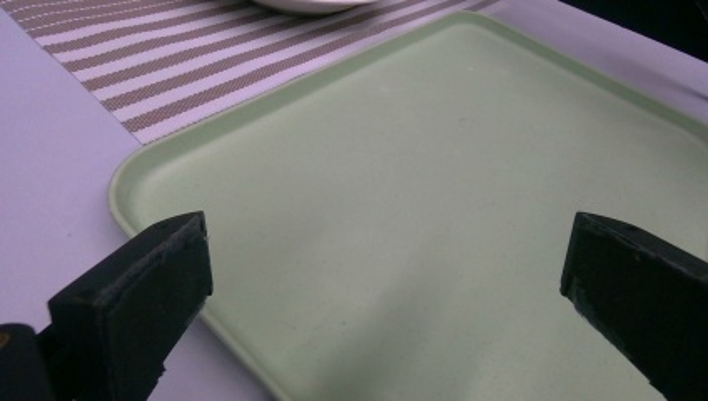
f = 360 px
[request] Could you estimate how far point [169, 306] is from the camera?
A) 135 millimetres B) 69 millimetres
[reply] B) 69 millimetres
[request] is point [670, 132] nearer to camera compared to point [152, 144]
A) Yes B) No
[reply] B) No
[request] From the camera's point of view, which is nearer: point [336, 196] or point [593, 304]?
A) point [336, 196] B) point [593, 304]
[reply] B) point [593, 304]
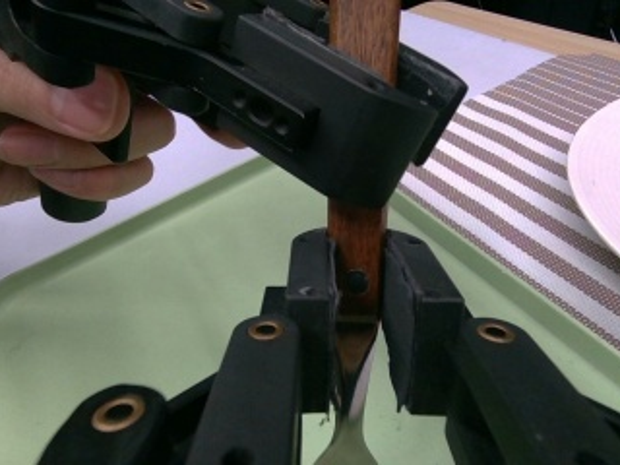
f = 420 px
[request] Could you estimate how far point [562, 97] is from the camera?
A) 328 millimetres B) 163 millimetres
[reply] A) 328 millimetres
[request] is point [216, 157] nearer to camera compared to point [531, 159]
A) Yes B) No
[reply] B) No
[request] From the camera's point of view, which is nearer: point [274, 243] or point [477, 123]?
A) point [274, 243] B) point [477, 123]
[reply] A) point [274, 243]
